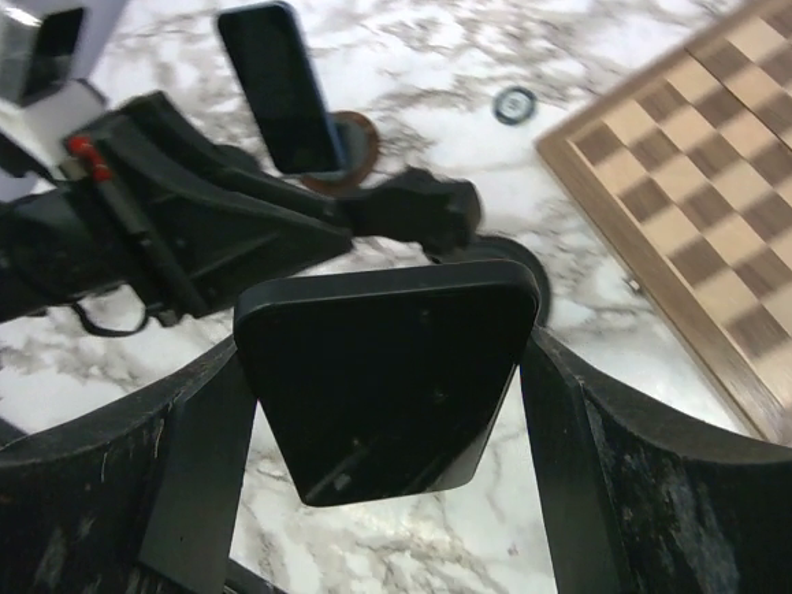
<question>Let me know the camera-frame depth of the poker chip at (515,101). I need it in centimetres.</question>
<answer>50 centimetres</answer>
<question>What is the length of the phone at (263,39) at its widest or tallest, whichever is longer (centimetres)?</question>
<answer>14 centimetres</answer>
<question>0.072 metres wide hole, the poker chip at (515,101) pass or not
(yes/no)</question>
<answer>yes</answer>
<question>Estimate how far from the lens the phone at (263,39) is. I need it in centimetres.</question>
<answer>42 centimetres</answer>
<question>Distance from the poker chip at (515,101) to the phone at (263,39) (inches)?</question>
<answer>9 inches</answer>
